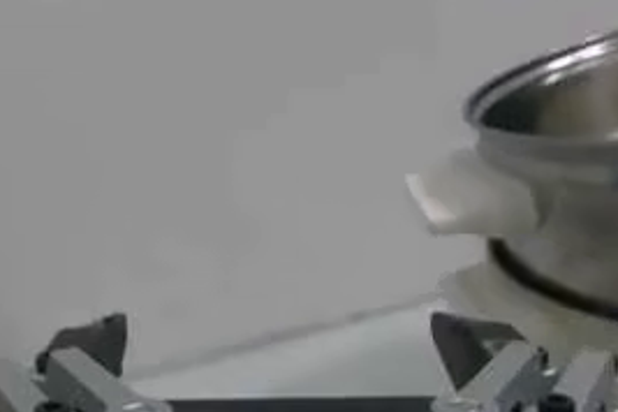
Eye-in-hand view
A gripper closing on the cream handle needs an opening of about 4.2 cm.
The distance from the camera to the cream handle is 32.8 cm.
